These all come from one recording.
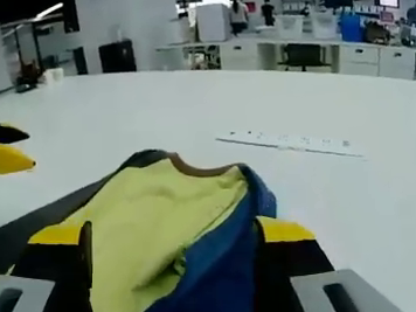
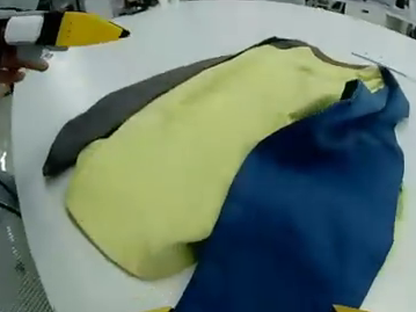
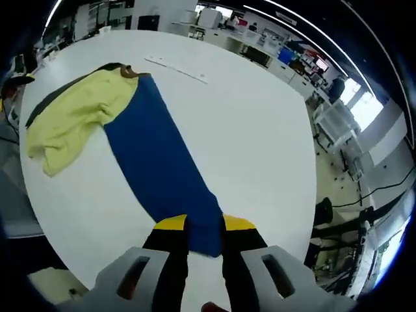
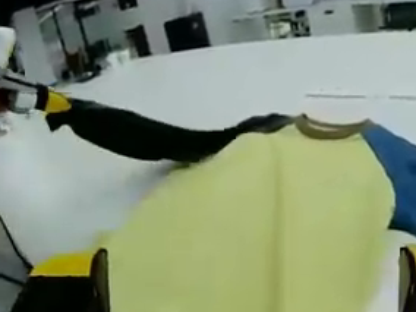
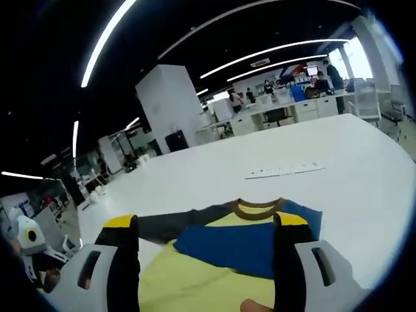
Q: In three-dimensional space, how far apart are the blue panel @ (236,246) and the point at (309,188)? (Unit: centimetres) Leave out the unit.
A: 23.8
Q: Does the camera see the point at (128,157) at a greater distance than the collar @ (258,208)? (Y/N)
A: Y
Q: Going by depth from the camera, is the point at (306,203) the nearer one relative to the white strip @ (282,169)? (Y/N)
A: Y
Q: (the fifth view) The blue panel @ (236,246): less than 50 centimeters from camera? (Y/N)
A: Y
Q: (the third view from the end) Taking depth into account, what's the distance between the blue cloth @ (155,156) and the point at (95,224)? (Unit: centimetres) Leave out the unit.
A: 15.5
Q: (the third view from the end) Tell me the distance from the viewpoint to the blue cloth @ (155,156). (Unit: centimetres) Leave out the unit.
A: 22.2
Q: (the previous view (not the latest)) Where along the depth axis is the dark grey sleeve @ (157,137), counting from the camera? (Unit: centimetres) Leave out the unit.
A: 46.7
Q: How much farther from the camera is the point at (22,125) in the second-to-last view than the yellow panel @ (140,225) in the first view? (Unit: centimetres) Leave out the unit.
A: 89.1
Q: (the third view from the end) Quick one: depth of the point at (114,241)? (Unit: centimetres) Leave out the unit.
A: 13.6
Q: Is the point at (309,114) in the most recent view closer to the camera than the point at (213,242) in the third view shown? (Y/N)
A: N
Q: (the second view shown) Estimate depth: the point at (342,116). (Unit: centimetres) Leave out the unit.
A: 14.4
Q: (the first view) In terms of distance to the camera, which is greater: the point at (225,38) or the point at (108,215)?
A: point at (225,38)
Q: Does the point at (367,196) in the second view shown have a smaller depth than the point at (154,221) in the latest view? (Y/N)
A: Y
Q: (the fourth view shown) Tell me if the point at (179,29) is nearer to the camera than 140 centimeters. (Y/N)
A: N
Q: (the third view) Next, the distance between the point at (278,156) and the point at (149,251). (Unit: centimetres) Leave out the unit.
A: 32.9
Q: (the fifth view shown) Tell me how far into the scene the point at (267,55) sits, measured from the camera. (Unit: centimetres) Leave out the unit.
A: 435.0
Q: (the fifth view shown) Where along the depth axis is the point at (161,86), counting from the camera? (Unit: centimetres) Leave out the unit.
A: 271.7
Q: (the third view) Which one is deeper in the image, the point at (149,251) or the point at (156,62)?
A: point at (156,62)
